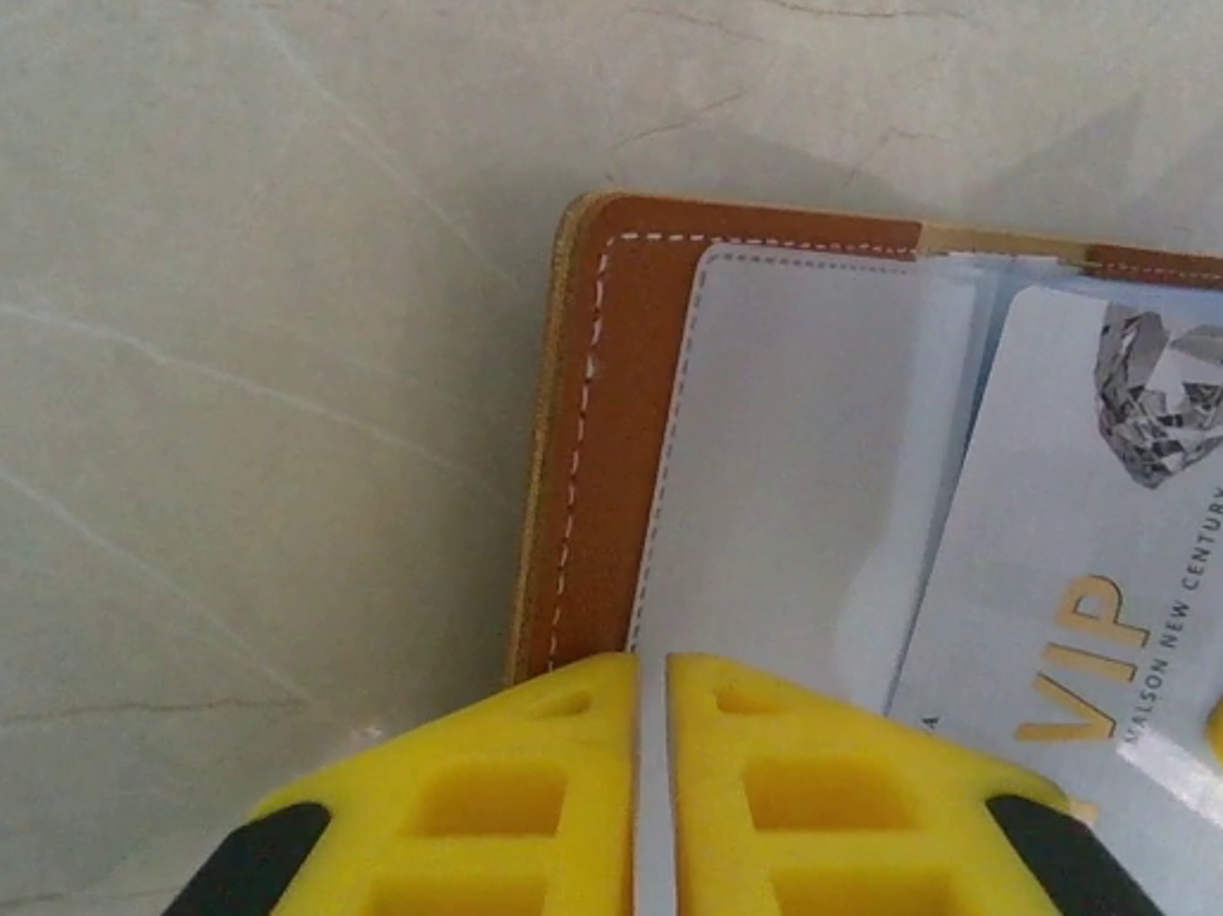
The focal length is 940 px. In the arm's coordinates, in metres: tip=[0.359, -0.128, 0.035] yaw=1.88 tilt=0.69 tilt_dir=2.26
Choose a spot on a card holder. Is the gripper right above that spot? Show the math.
Card holder: pixel (612, 372)
Spot straight below the gripper: (562, 637)
Gap right in the image ≈ -0.004 m
Gap up in the image ≈ 0.035 m
Image right, in the arm's axes = (cos(yaw), sin(yaw)) = (cos(1.88), sin(1.88)) = (-0.304, 0.953)
Image up, in the arm's axes = (-sin(yaw), cos(yaw)) = (-0.953, -0.304)
Move = gap right × image right + gap up × image up = -0.004 × (-0.304, 0.953) + 0.035 × (-0.953, -0.304) = (-0.032, -0.014) m
Goal = tip + move = (0.359, -0.128) + (-0.032, -0.014) = (0.327, -0.142) m
Length of the move = √((-0.032)² + (-0.014)²) = 0.035 m
Lined up (within 0.02 m)? 0.035 ≥ 0.02, so no
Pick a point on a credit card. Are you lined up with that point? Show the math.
Credit card: pixel (1112, 565)
Spot straight below the gripper: (562, 637)
Gap right in the image ≈ 0.064 m
Gap up in the image ≈ 0.001 m
Image right, in the arm's axes = (cos(yaw), sin(yaw)) = (cos(1.88), sin(1.88)) = (-0.304, 0.953)
Image up, in the arm's axes = (-sin(yaw), cos(yaw)) = (-0.953, -0.304)
Move = gap right × image right + gap up × image up = 0.064 × (-0.304, 0.953) + 0.001 × (-0.953, -0.304) = (-0.020, 0.061) m
Goal = tip + move = (0.359, -0.128) + (-0.020, 0.061) = (0.339, -0.067) m
Length of the move = √((-0.020)² + 0.061²) = 0.064 m
Lined up (within 0.02 m)? 0.064 ≥ 0.02, so no
